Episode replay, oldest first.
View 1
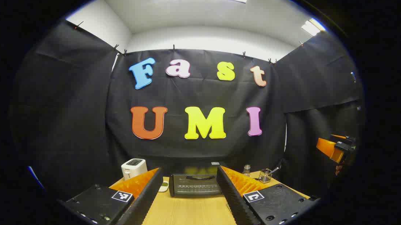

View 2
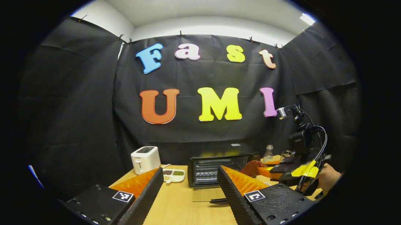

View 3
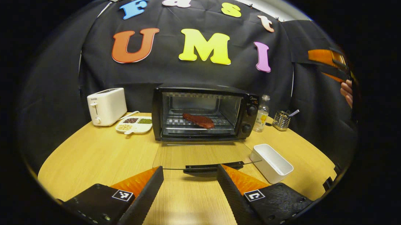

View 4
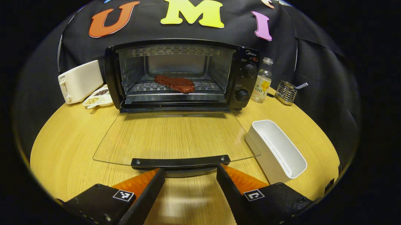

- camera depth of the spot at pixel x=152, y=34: 15.5 inches
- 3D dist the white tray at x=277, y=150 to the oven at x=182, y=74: 15.6 inches
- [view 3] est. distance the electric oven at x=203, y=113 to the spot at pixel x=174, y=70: 12.9 inches
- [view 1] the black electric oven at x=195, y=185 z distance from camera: 20.1 inches
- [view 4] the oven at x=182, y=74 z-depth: 16.0 inches
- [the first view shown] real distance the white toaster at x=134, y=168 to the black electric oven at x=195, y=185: 14.4 inches
